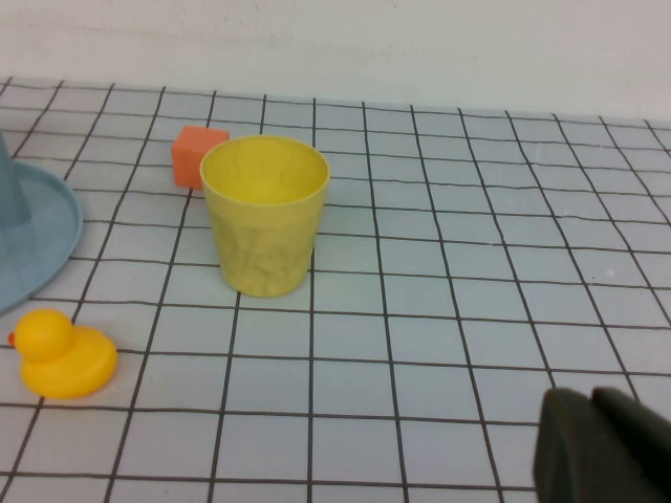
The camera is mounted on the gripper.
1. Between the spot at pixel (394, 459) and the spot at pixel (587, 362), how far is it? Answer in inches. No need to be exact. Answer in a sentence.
It comes to 6 in.
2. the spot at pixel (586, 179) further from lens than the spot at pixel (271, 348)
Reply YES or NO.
YES
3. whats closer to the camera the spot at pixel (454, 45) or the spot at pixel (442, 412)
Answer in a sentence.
The spot at pixel (442, 412) is nearer.
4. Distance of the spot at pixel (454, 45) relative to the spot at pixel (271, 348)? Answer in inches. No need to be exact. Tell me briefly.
Estimated: 14 in.
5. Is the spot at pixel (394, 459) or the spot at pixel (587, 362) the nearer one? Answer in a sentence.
The spot at pixel (394, 459) is closest.
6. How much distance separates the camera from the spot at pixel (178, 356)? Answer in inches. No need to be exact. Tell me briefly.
Somewhere near 14 in.
